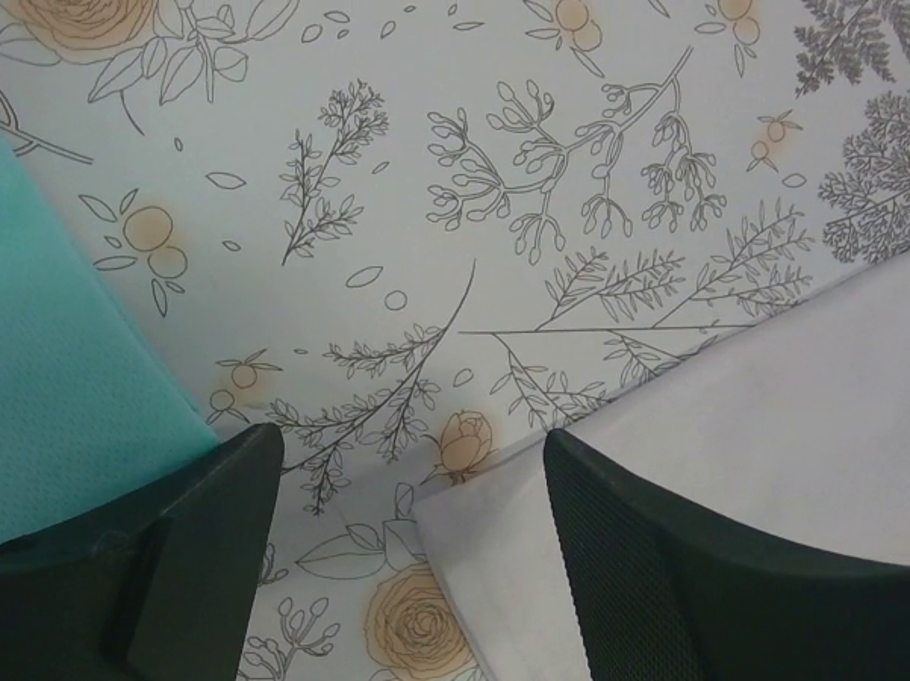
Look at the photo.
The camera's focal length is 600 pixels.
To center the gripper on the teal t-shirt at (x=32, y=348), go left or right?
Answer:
left
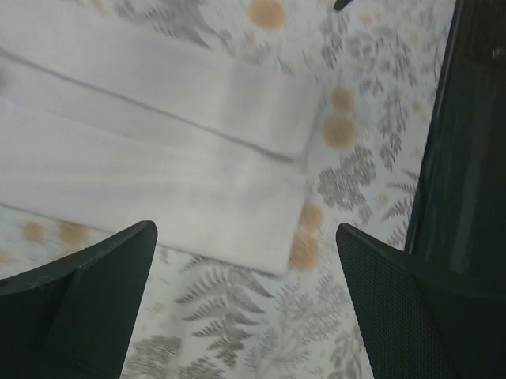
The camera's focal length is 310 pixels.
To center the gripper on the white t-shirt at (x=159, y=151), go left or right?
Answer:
left
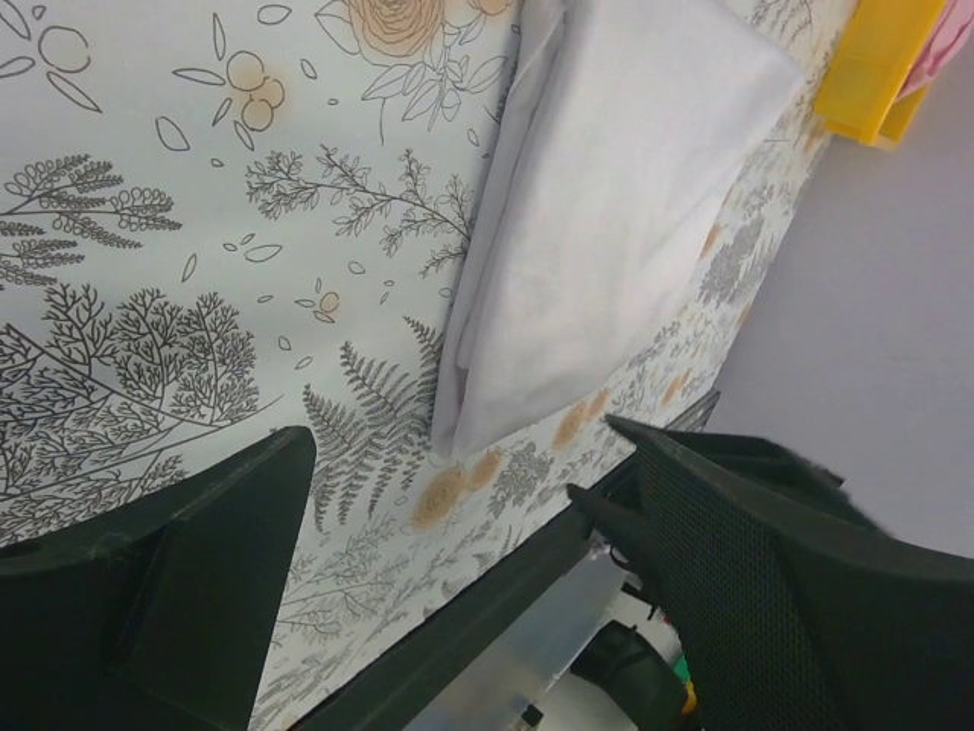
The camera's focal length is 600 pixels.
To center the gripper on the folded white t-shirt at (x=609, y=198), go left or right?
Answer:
right
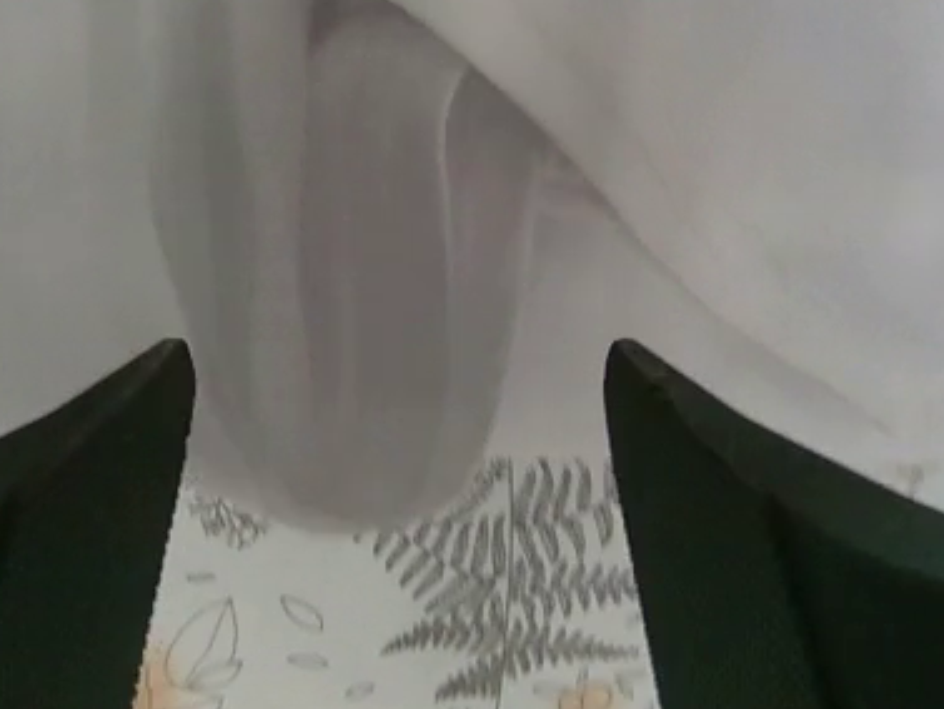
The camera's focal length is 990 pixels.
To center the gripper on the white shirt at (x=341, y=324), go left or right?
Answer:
left
